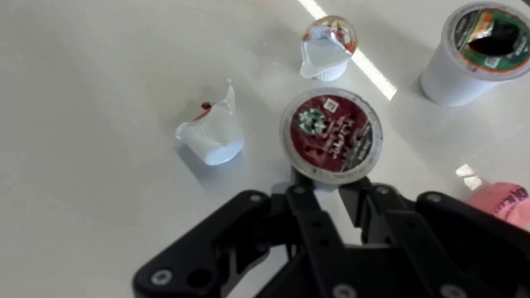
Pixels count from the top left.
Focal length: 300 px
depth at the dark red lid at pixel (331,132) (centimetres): 14.1
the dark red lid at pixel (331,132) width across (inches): 1.9
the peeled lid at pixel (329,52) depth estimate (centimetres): 18.0
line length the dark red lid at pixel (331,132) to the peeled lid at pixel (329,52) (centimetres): 6.4
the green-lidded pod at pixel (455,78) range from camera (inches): 6.7
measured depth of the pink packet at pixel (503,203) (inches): 6.6
